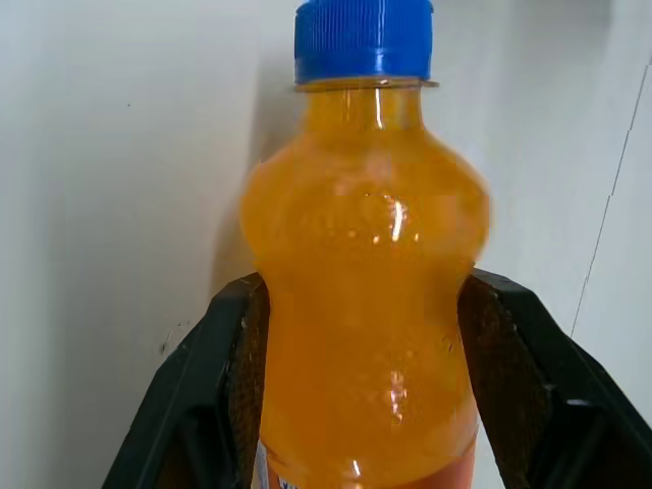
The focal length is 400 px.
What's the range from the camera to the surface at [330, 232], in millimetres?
The camera is 80 millimetres from the surface at [330, 232].
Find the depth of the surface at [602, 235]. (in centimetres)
The depth is 26.9 centimetres.
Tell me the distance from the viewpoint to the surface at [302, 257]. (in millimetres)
82 millimetres or so.
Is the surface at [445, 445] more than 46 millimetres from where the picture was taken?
Yes.
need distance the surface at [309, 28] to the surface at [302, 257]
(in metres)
I get 0.045 metres.
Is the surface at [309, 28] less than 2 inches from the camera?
No.
